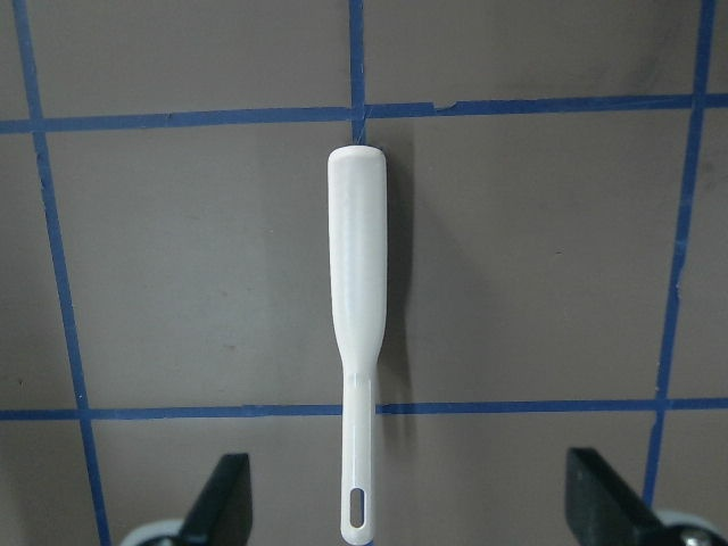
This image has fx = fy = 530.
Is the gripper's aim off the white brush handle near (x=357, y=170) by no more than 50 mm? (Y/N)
N.

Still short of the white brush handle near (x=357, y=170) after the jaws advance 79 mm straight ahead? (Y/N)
Y.

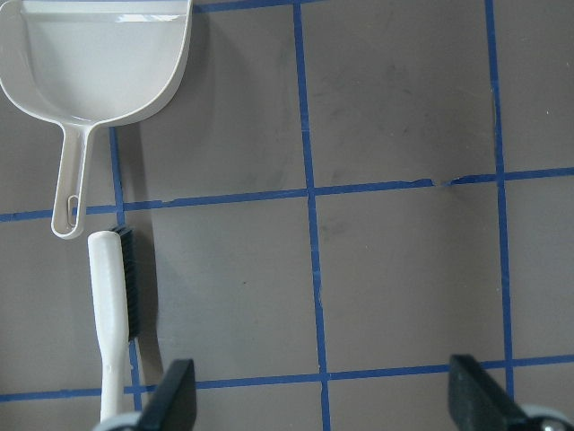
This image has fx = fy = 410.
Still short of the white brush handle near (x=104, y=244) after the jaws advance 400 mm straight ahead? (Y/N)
N.

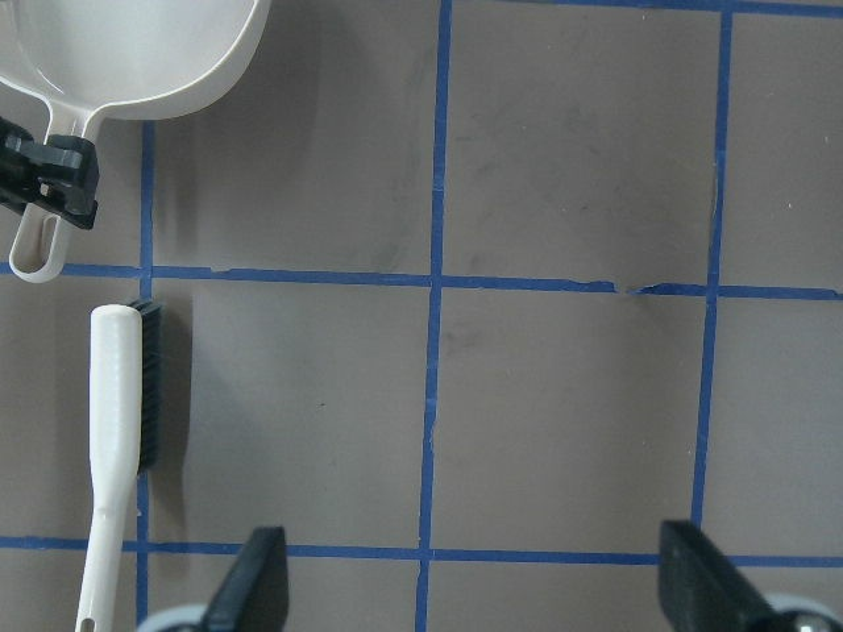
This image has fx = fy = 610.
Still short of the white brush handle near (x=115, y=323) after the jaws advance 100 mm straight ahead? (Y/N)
Y.

